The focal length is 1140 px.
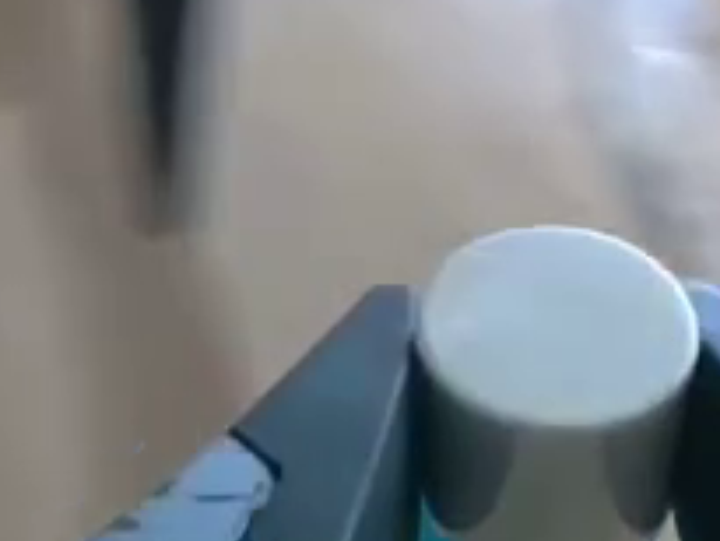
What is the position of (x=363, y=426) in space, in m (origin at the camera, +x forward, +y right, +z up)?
(0.076, 0.000, -0.010)

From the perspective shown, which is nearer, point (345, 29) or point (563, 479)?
point (563, 479)

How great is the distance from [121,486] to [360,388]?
197 millimetres

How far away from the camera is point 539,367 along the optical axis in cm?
8.7

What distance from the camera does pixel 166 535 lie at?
0.064 meters

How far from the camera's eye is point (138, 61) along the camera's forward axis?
179mm

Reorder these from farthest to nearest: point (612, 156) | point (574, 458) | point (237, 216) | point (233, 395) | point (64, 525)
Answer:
point (612, 156)
point (237, 216)
point (233, 395)
point (64, 525)
point (574, 458)

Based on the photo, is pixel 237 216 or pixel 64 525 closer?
pixel 64 525

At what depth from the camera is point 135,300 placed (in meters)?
0.308

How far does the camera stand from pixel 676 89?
43.2 centimetres

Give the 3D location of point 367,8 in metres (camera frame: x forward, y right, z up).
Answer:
(0.434, 0.003, 0.102)

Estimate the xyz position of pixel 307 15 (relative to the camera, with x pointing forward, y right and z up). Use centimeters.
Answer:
(42.3, -1.9, 9.6)

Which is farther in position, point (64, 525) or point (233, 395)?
point (233, 395)

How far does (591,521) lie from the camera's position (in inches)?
3.60

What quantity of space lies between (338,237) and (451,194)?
0.045 meters

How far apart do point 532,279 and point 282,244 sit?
242 millimetres

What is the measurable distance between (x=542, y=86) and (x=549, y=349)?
1.117 ft

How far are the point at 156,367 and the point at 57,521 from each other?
1.90 inches

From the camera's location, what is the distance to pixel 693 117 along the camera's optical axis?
42.0 centimetres

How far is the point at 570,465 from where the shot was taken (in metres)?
0.086

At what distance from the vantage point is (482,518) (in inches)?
3.65

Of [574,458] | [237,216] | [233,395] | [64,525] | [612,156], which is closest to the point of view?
[574,458]

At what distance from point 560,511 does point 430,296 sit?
0.76 inches
